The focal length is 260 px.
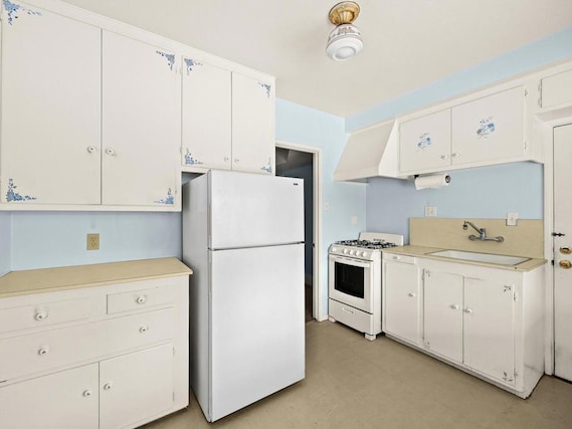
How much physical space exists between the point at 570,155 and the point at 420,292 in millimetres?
1579

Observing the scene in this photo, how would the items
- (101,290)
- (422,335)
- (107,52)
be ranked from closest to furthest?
(101,290) < (107,52) < (422,335)

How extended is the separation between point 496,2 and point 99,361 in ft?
10.2

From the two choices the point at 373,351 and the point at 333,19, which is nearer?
the point at 333,19

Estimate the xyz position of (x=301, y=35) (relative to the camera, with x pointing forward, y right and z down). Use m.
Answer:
(1.85, 0.10, -1.28)

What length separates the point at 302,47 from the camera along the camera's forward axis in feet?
6.52

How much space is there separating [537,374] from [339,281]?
5.72ft

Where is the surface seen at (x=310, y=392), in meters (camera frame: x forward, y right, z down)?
(1.95, 0.18, 1.34)

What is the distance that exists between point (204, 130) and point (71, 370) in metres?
1.73

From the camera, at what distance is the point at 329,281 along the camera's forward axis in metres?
3.29

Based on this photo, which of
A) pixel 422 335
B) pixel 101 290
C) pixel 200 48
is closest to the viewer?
pixel 101 290

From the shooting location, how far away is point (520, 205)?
2.35 m

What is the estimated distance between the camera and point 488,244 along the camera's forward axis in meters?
2.54

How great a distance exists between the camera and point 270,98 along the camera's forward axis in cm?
238

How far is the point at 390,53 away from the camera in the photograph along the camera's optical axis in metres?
2.10

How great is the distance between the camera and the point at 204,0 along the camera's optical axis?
60.1 inches

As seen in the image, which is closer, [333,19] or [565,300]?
[333,19]

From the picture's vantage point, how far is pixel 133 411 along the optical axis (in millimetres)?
1497

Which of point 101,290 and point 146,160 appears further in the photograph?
point 146,160

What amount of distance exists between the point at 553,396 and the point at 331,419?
1.65m

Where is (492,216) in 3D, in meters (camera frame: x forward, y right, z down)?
(2.52, 1.93, 0.02)

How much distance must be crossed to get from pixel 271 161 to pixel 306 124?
102 centimetres

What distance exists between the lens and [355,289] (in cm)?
294
